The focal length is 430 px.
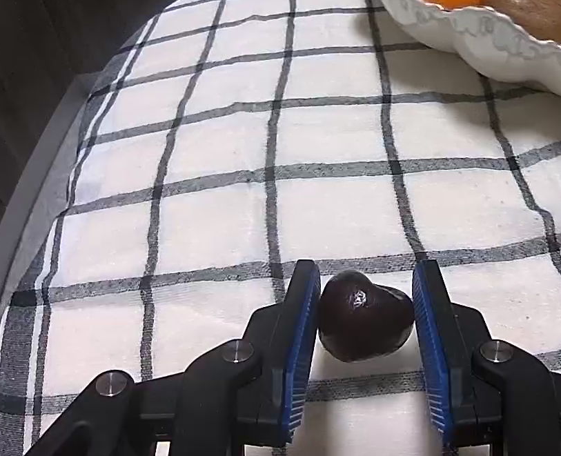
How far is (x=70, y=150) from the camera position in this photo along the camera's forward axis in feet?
3.302

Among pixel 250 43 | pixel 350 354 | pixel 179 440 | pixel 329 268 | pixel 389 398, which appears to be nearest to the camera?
pixel 179 440

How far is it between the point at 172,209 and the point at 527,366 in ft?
0.580

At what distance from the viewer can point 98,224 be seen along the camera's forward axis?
212 mm

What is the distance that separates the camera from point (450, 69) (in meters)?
0.236

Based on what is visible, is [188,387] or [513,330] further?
[513,330]

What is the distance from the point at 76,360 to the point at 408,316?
0.479ft

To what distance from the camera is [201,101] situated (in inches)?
9.96

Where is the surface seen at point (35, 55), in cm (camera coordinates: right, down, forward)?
(-63.3, -38.7, 86.7)

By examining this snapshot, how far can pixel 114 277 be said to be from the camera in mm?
192

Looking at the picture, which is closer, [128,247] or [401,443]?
[401,443]

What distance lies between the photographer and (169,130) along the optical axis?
0.795 ft

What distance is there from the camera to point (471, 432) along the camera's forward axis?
6.3 centimetres

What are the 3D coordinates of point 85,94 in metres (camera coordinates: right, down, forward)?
(-0.584, -0.359, 1.106)

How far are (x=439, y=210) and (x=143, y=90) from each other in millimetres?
207

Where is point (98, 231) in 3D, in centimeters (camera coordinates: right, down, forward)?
(-9.6, 0.5, 20.9)

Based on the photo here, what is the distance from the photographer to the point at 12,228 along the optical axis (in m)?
0.842

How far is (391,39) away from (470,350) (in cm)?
24.3

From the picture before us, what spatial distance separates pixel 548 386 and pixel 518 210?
5.34 inches

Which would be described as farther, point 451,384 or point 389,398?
point 389,398

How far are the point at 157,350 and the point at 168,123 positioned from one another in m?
0.137

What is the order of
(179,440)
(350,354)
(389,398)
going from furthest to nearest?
(389,398) > (350,354) > (179,440)

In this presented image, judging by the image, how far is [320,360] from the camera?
0.516 ft
